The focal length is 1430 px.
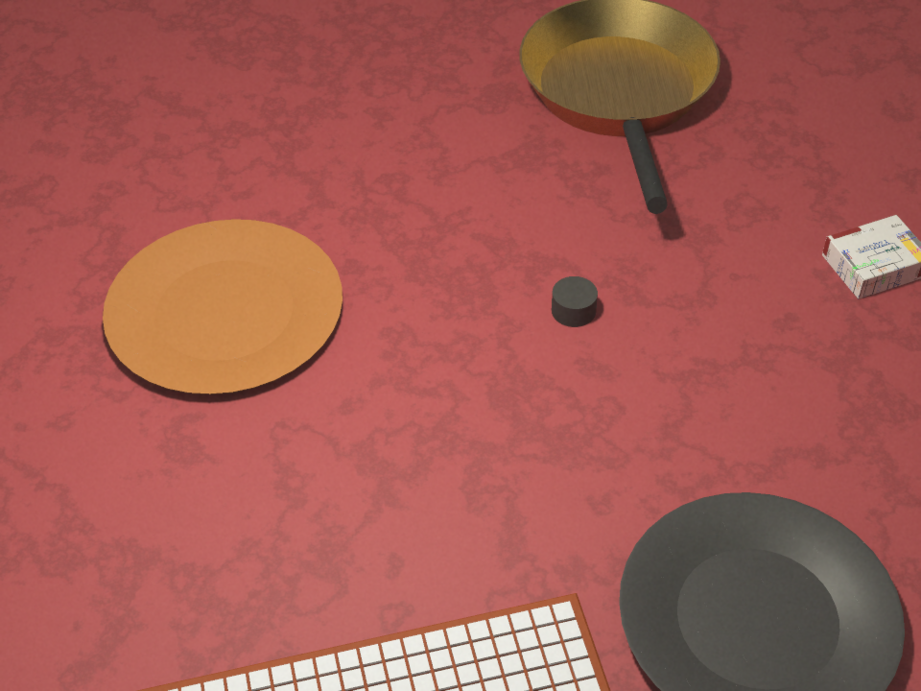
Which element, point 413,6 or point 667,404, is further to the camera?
point 413,6

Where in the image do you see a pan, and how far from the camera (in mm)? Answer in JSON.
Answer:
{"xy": [621, 72], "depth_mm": 1753}

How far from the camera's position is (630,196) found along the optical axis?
5.284 ft

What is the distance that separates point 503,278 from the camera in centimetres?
152.7

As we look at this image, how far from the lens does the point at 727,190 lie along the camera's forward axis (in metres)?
1.615

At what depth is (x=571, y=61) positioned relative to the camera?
5.800ft

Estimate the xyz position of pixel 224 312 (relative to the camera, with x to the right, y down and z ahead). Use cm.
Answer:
(-24.7, -3.5, 149.5)

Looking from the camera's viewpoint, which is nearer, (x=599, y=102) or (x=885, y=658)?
(x=885, y=658)

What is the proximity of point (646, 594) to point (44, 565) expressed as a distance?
54.3cm

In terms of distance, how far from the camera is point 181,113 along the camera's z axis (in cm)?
171.8

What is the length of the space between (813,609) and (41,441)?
74.4 centimetres

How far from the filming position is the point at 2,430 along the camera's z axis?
139.9 centimetres

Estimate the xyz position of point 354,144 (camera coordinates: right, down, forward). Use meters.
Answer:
(-0.125, -0.236, 1.676)

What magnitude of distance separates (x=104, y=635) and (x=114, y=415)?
0.817ft

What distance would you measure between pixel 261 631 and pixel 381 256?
47.0cm

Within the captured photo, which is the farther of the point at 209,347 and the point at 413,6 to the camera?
the point at 413,6

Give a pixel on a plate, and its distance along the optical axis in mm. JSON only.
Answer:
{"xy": [759, 600], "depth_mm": 1256}

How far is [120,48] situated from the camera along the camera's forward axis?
71.07 inches

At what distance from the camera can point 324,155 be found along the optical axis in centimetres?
166.3
